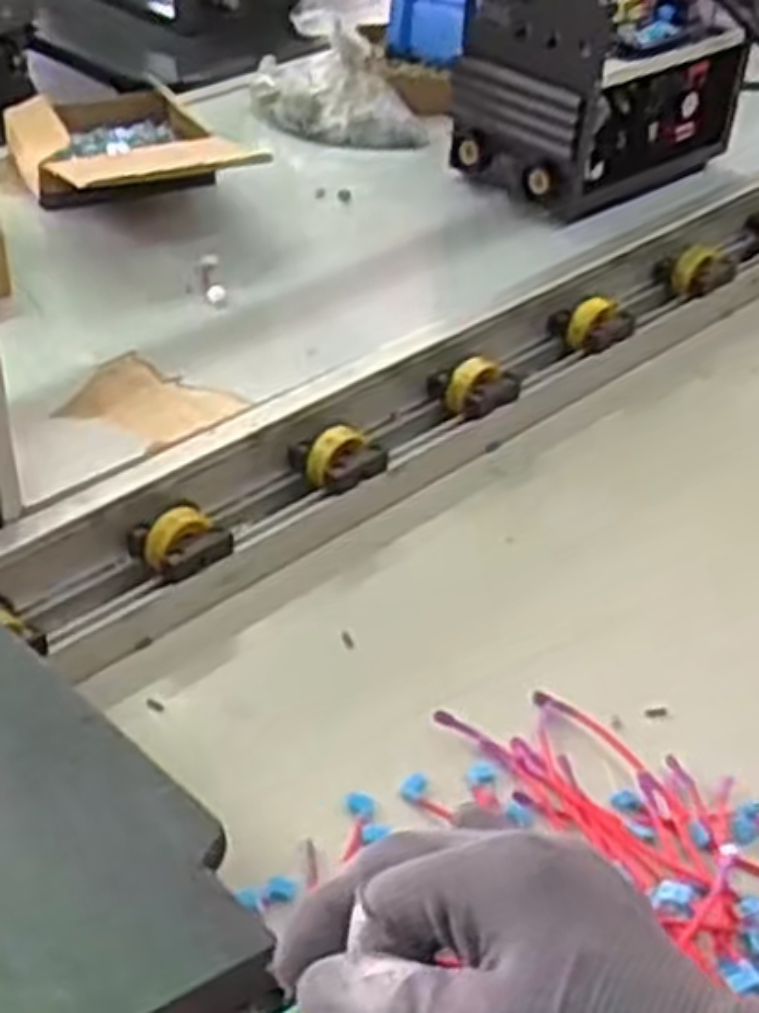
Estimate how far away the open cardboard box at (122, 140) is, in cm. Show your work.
Endpoints: (28, 192), (267, 150)
Real size ≈ 22.3 cm
Apparent size = √((267 - 28)² + (192 - 150)²) = 243 px
Focal length ≈ 1300 px
Depth = focal length · real size / apparent size = 1300 · 22.3 / 243 = 119.3 cm
